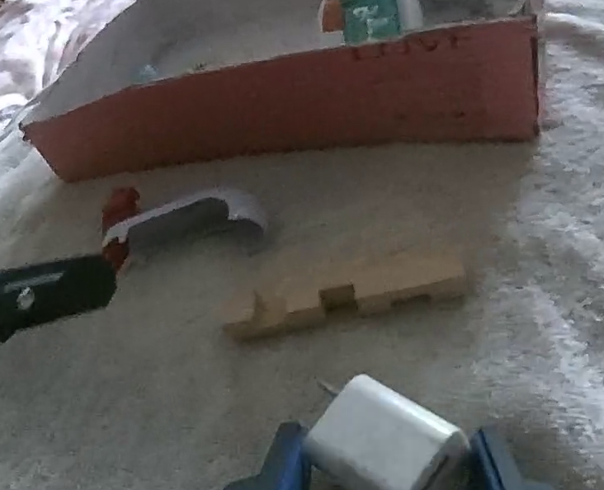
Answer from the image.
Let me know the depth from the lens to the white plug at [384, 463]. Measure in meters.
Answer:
about 0.10 meters
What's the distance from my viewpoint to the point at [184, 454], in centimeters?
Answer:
about 14 centimeters
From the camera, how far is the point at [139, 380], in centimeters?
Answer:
about 17 centimeters
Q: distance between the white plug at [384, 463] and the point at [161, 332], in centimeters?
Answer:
about 11 centimeters
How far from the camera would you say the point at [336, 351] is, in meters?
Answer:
about 0.15 meters
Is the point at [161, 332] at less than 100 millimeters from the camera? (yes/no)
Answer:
no
